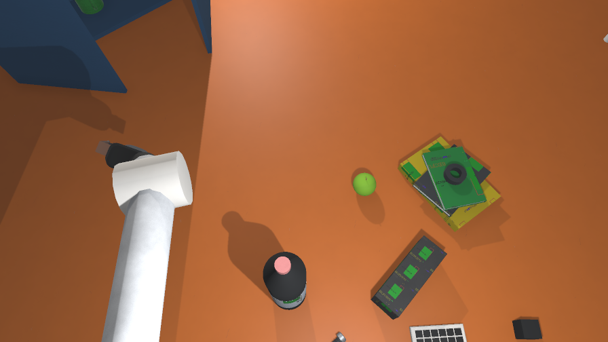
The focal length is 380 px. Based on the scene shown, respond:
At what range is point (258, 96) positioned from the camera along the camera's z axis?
4.116 ft

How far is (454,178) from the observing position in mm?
1036

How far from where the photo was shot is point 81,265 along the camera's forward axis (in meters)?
1.011

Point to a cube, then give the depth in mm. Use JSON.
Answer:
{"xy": [526, 329], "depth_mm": 900}

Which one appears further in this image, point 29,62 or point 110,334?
point 29,62

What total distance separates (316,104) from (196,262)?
607 millimetres

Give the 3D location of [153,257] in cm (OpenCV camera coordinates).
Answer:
(-21.3, 12.3, 54.2)

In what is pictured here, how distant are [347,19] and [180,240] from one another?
971 mm

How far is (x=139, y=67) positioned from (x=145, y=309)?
40.67 inches

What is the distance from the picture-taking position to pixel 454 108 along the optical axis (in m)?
1.232

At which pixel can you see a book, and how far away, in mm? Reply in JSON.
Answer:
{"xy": [450, 191], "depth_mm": 1040}

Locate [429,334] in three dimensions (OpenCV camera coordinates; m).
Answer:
(0.301, 0.394, 0.918)

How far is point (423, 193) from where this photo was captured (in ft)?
3.475

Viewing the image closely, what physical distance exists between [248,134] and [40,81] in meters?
0.716

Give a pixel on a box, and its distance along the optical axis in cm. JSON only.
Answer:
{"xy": [408, 277], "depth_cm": 92.6}

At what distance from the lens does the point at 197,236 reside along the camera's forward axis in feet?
3.429

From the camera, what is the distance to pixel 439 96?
4.113 feet

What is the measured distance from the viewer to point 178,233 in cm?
104.9

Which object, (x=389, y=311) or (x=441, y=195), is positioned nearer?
(x=389, y=311)

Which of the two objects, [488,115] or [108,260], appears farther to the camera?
[488,115]

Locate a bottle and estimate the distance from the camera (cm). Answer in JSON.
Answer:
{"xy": [286, 279], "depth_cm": 72.4}
